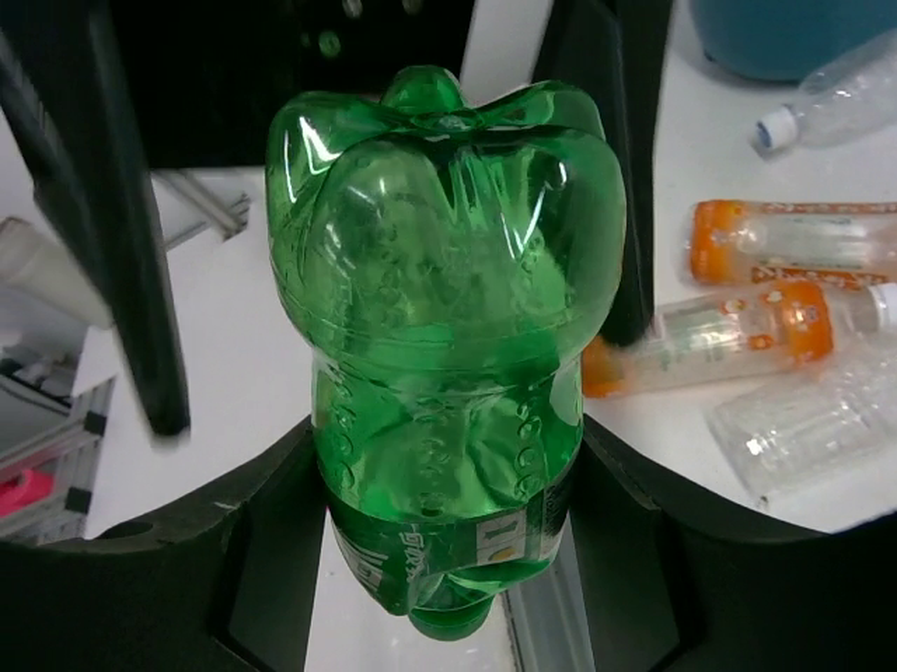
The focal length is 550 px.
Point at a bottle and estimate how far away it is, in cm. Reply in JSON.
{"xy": [446, 234], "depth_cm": 7.9}
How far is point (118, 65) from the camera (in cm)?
8.6
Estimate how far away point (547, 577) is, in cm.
40.7
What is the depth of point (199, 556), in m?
0.069
